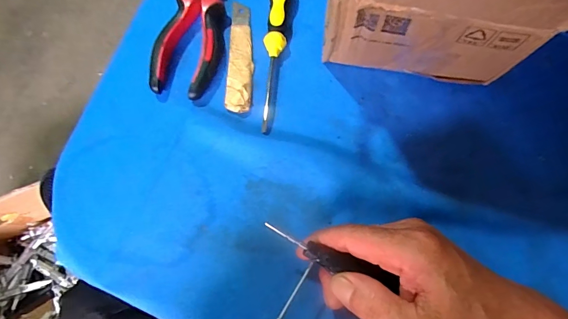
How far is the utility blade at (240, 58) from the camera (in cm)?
33.6
